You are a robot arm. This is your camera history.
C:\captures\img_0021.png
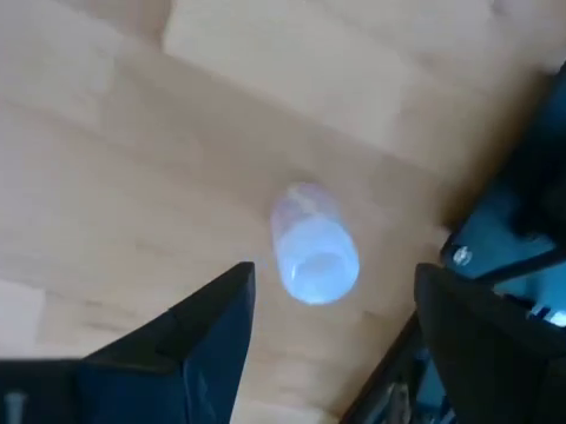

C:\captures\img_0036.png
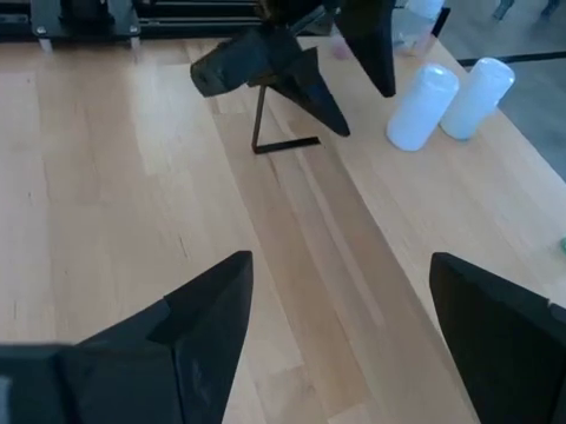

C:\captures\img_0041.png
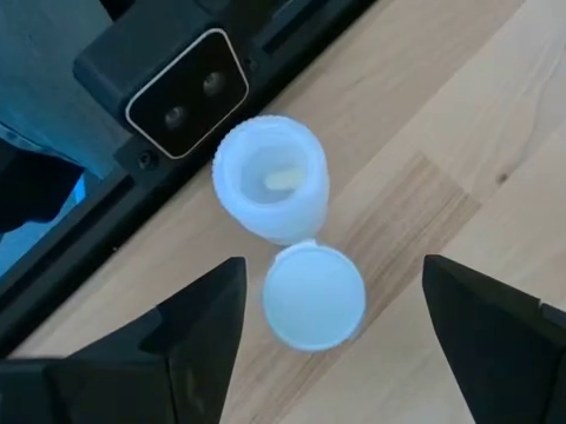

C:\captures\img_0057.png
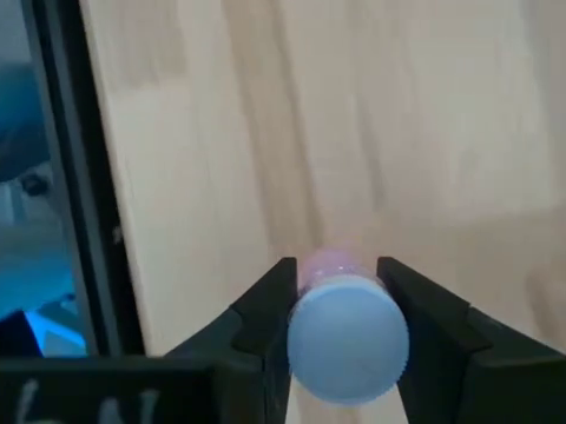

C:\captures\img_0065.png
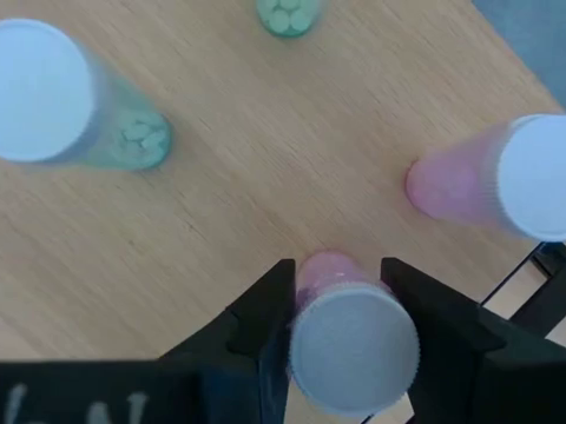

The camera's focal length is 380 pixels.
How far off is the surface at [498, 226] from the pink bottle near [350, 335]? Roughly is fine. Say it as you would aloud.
Four centimetres.

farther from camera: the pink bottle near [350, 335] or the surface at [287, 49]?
The surface at [287, 49].

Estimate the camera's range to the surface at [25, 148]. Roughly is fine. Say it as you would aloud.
Seven centimetres.

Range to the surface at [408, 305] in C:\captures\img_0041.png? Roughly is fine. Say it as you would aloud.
Fifteen centimetres.

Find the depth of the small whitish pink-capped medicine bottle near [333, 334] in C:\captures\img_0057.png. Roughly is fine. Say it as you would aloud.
Eight centimetres.

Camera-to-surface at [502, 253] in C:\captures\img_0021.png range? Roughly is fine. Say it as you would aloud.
Nineteen centimetres.

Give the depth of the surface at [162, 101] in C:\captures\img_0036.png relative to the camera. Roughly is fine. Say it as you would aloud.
Fifty centimetres.

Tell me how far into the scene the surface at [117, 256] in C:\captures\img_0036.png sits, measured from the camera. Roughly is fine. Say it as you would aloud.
Thirty-seven centimetres.

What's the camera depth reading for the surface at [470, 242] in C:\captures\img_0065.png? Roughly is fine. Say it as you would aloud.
Fourteen centimetres.

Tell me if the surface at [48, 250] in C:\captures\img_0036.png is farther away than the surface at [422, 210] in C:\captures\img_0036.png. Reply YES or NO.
YES.

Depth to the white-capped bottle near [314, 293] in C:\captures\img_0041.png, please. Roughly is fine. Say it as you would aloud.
Ten centimetres.

